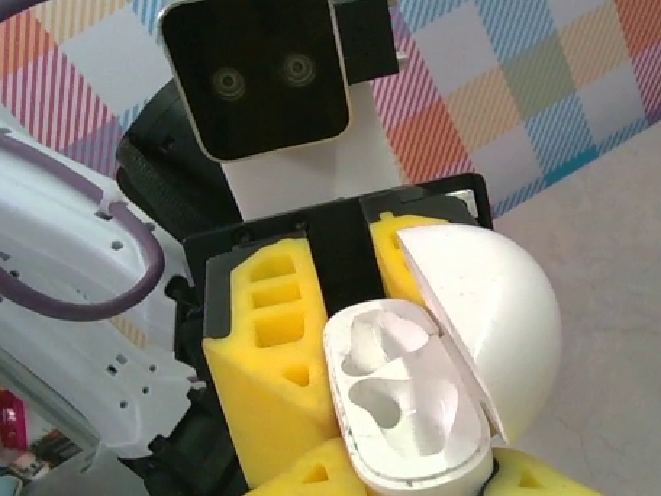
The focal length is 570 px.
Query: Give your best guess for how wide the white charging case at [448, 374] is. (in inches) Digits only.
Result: 1.4
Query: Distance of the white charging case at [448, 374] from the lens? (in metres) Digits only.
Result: 0.086
